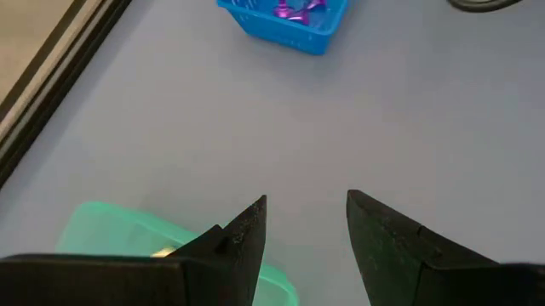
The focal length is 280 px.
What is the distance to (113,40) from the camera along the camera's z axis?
1.058 feet

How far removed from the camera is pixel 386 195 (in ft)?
0.81

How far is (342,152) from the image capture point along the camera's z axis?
0.26 m

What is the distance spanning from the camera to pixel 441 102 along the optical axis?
0.26 metres

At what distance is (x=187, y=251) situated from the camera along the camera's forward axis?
0.06 meters

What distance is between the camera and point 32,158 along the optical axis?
304mm

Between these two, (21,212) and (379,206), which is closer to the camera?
(379,206)

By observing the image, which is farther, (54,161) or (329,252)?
(54,161)

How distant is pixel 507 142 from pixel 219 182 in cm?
26.5

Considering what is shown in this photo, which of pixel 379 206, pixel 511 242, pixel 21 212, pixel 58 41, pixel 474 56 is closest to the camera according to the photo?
pixel 379 206

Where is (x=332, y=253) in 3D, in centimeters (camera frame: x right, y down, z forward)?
(5.1, 8.6, 24.2)

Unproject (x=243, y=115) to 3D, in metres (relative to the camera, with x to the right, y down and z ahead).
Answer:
(-0.032, -0.041, 0.280)

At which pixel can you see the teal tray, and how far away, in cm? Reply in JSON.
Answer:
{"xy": [101, 229], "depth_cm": 27.4}

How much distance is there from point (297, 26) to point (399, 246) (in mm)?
209

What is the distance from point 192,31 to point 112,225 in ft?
0.74

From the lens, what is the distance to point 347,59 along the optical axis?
0.28 metres

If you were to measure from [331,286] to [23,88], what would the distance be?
38.8cm

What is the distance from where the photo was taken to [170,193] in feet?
0.90
